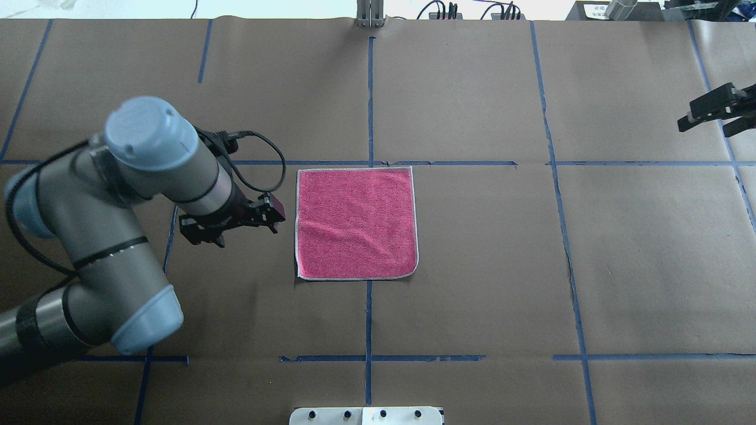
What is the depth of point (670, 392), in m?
0.737
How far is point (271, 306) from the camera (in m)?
0.789
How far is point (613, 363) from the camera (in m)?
0.759
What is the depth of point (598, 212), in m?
0.861
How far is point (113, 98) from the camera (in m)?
0.947
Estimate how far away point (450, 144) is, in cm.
91.5
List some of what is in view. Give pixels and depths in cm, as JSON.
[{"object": "pink towel grey hem", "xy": [352, 224], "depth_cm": 84.4}, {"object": "metal cup", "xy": [616, 10], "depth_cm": 107.4}, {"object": "dark box under cup", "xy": [609, 10], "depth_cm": 108.4}, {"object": "aluminium frame post", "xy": [370, 13], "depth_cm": 99.2}, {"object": "white mounting plate", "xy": [403, 415], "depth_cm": 71.0}]
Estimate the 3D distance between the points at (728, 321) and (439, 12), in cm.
97.4
